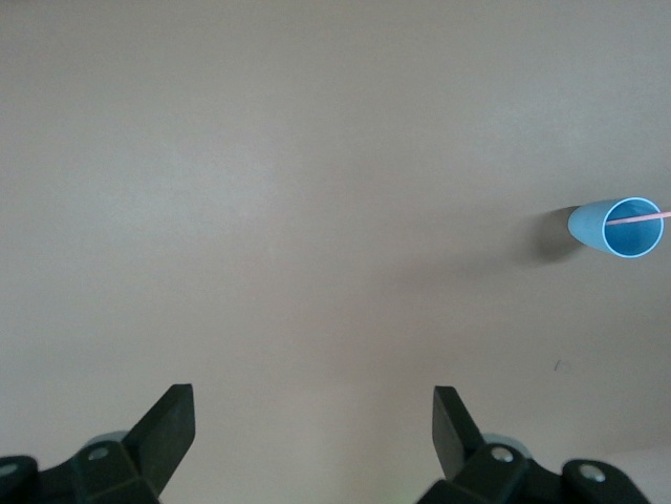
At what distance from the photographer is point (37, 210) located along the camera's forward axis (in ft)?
2.03

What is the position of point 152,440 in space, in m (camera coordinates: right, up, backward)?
(-0.055, -0.054, -0.119)

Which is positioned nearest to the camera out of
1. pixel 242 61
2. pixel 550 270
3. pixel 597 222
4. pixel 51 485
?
pixel 51 485

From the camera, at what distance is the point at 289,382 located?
66.0 cm

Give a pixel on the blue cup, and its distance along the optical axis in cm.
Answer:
(619, 230), 59.3 cm

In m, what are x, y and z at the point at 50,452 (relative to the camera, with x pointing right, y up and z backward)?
(-0.486, -0.329, -0.680)

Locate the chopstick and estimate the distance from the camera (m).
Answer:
[651, 216], 0.529 m

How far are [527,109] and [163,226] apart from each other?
57.6 cm

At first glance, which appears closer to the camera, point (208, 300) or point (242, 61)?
point (242, 61)

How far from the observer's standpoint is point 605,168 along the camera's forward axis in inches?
24.00

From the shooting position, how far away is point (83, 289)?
0.64 metres

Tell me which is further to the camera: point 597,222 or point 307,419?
point 307,419

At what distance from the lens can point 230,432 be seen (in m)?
0.67

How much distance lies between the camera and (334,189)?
61.5 centimetres

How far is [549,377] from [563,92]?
1.453 feet

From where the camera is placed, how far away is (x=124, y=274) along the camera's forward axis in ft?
2.08

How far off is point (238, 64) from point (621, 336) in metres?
0.73

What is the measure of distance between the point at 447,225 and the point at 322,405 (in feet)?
1.16

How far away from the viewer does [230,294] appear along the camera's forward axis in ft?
2.10
